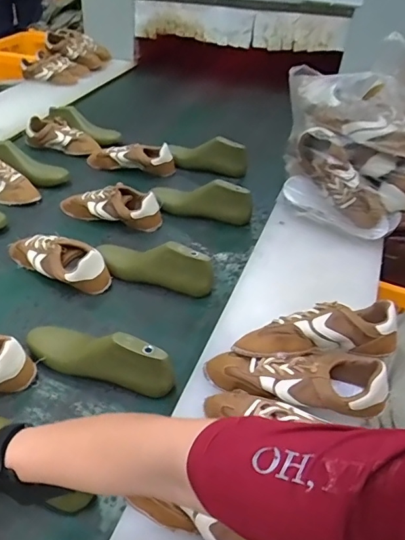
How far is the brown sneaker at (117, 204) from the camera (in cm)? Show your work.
Opposite edges: (61, 201), (162, 220)
True span across the view ≈ 24.2 cm
Span in the image = √((162 - 61)² + (220 - 201)²) = 103 px
Focal length ≈ 450 px
Depth = focal length · true span / span in the image = 450 · 24.2 / 103 = 105.7 cm
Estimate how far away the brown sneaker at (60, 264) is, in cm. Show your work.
Opposite edges: (11, 244), (111, 285)
True span across the view ≈ 21.5 cm
Span in the image = √((111 - 11)² + (285 - 244)²) = 108 px
Depth = focal length · true span / span in the image = 450 · 21.5 / 108 = 89.6 cm
